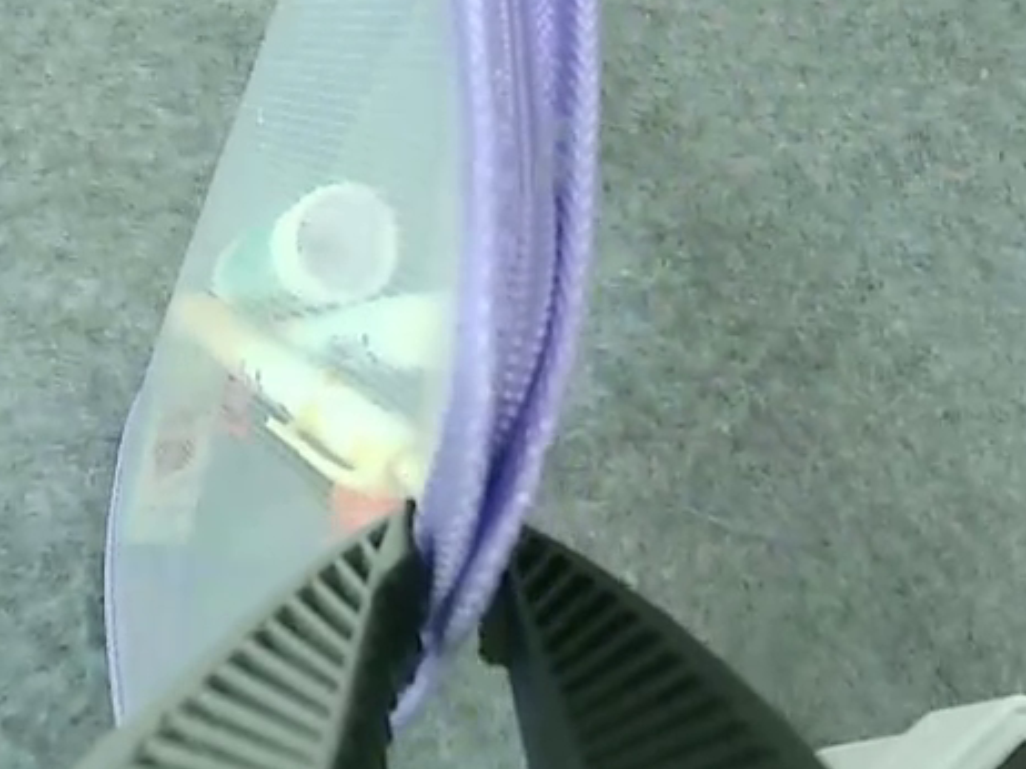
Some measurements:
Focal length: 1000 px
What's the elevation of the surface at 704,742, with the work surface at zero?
8.0in
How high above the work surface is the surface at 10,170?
0.0in
